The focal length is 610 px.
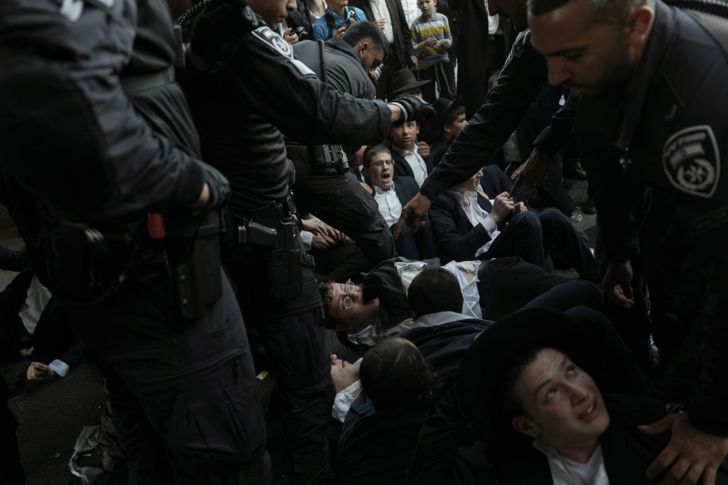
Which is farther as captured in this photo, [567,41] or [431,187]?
[431,187]

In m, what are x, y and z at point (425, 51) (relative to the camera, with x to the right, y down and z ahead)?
(0.62, -1.92, 6.11)

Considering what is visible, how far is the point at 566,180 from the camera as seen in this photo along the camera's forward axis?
5.54 m

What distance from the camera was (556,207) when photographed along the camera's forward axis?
483 cm

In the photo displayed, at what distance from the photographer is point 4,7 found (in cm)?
104

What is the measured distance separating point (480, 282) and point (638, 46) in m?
2.03

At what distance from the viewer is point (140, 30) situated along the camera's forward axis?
1.32 m

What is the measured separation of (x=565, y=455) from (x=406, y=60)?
16.5 feet

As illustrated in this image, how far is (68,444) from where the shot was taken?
3.10 meters

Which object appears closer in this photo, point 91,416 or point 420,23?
point 91,416

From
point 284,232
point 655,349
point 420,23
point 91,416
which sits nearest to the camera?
point 284,232

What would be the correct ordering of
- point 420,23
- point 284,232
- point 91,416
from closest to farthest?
1. point 284,232
2. point 91,416
3. point 420,23

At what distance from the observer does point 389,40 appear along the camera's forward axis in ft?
19.4

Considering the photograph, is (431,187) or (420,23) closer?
(431,187)

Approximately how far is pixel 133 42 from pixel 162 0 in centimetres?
18

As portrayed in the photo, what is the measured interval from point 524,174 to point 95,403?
263cm

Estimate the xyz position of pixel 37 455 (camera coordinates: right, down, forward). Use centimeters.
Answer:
(-164, 107, 304)

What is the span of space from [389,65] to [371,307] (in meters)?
3.35

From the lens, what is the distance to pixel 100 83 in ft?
3.68

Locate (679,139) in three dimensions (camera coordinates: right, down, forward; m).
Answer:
(0.64, -0.21, 1.24)

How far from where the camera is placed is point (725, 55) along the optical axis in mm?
1206

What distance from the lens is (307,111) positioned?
6.08 ft

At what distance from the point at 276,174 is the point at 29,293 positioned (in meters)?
2.48
